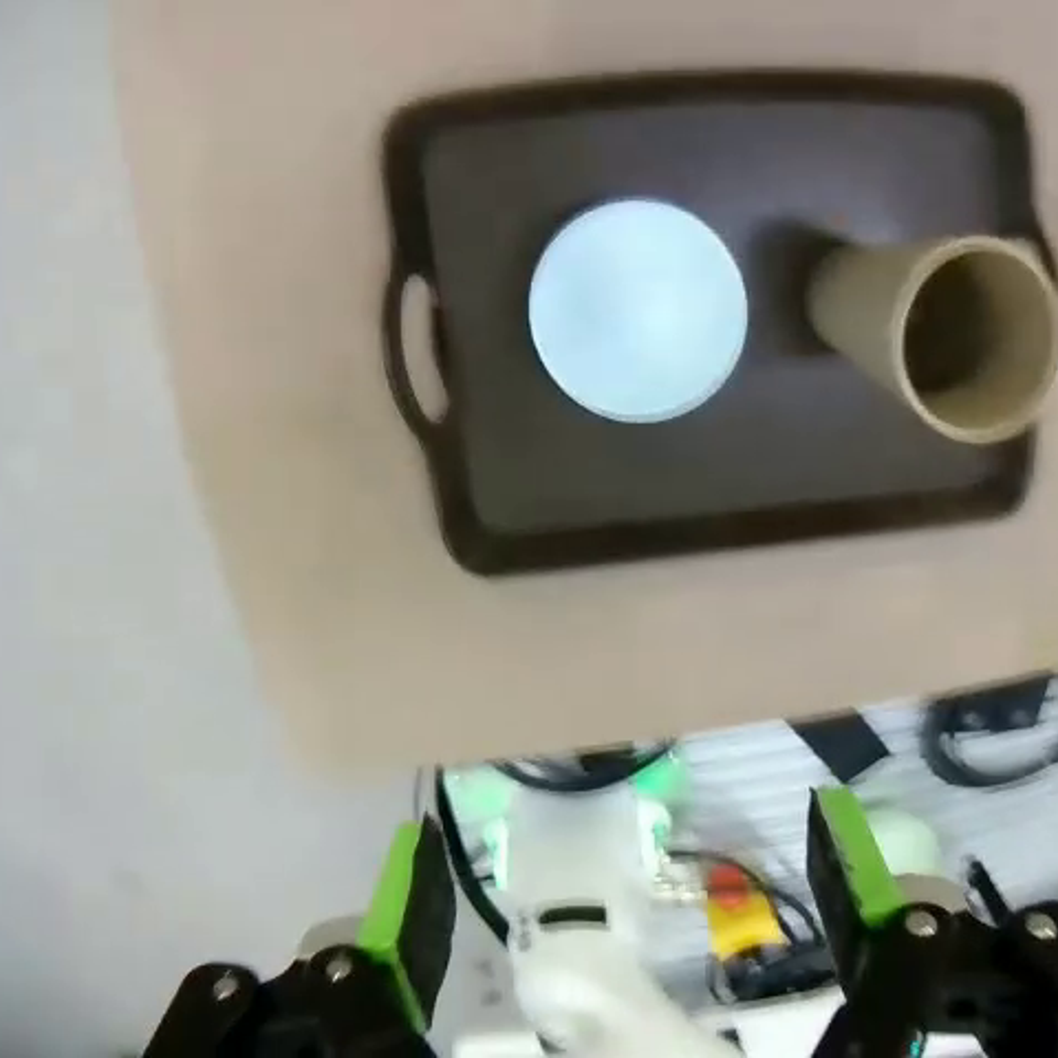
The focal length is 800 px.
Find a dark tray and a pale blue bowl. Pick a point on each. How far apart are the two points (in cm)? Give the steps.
Dark tray: pixel (794, 164), depth ≈ 42.7 cm
Pale blue bowl: pixel (638, 303), depth ≈ 41.8 cm
Difference in the image plane ≈ 13.4 cm
Depth difference = 42.7 − 41.8 = 0.9 cm
Distance = √(difference in the image plane² + depth difference²) = √(13.4² + 0.9²) = 13.4 cm
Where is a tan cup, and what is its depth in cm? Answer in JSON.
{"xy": [951, 320], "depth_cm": 40.1}
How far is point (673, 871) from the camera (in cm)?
75.3
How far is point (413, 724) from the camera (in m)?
0.57
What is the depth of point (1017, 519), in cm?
52.7
